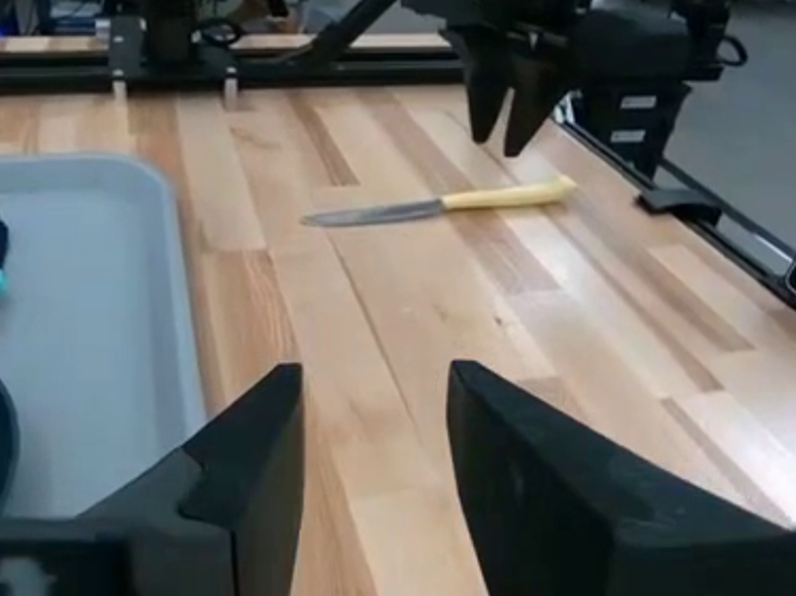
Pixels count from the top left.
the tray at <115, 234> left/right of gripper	left
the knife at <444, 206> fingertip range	16.6 in
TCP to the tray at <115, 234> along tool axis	13.5 in
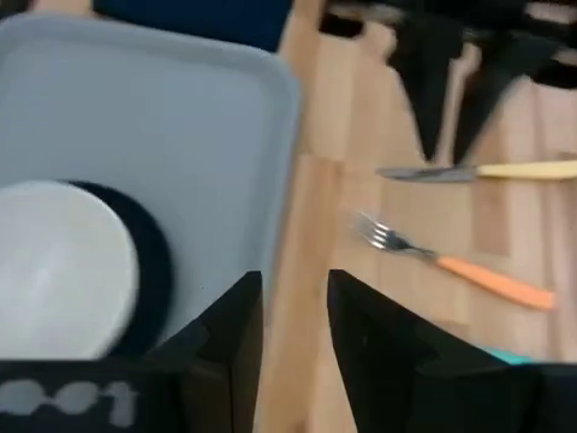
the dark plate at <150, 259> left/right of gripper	left
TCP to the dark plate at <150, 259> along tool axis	8.4 in
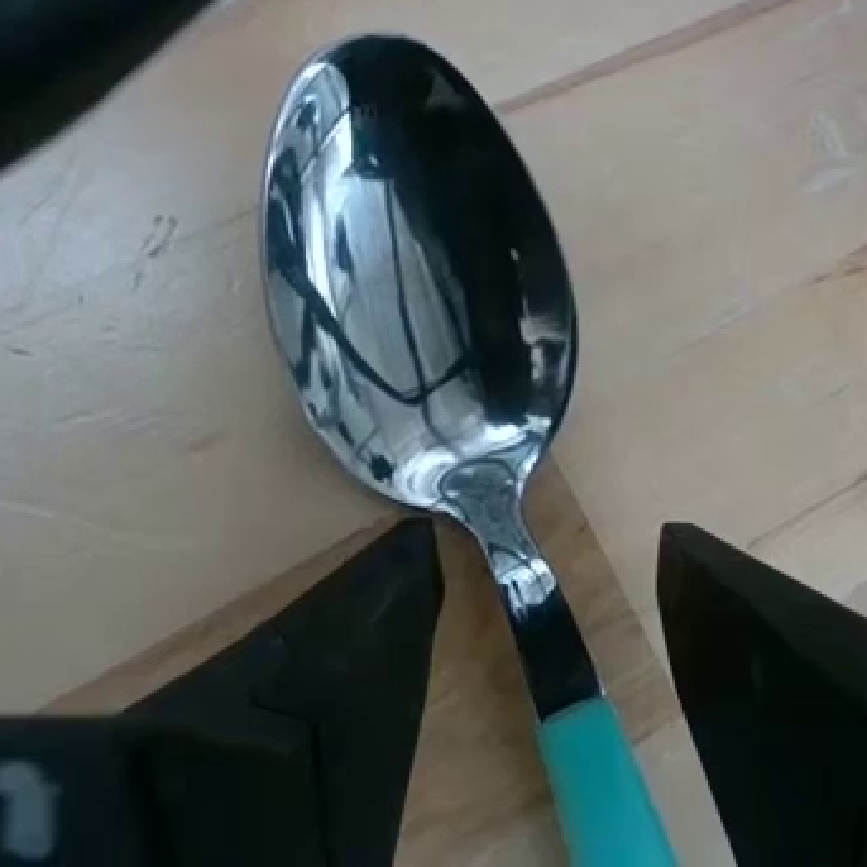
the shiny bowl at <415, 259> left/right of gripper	left
